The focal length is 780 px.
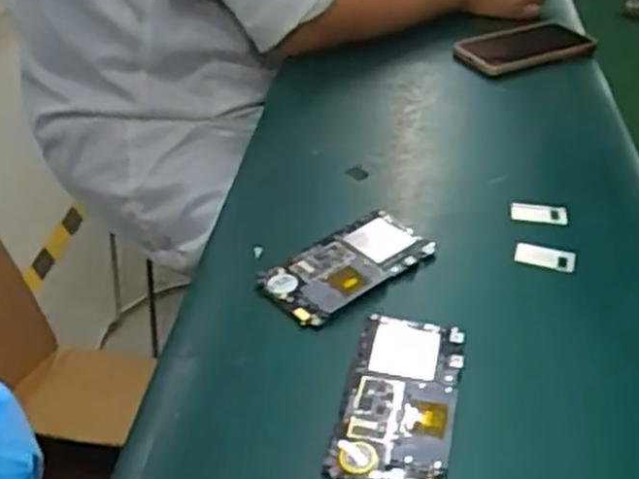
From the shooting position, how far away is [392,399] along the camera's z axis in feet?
1.53

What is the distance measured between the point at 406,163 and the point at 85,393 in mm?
498

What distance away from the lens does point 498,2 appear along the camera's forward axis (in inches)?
37.72

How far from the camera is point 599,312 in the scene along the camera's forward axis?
54.3cm

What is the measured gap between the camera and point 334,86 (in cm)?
78.5

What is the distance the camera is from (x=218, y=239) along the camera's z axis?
0.59m

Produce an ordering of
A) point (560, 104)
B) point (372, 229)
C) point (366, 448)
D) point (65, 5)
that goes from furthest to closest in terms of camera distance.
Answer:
point (65, 5), point (560, 104), point (372, 229), point (366, 448)

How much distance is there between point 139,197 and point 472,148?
0.43 meters

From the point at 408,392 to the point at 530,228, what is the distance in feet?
0.67

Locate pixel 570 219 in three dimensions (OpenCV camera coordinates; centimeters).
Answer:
(20.3, -1.6, 61.2)

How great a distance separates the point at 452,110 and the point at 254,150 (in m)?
0.21

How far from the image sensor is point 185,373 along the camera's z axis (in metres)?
0.48

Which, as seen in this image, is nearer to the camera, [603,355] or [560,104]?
[603,355]

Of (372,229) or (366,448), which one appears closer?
(366,448)

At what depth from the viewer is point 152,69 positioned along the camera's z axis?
2.984 ft

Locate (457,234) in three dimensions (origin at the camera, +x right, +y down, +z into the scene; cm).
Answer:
(10.9, -0.4, 60.8)

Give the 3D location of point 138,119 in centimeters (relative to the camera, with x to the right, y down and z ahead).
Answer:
(-21.2, -14.1, 93.1)

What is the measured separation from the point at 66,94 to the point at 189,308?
524 mm

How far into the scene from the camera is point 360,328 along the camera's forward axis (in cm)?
51.8

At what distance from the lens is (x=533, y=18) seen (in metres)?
0.97

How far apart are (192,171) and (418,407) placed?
1.839ft

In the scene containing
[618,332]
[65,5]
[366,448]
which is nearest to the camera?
[366,448]

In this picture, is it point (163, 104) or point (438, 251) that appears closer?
point (438, 251)
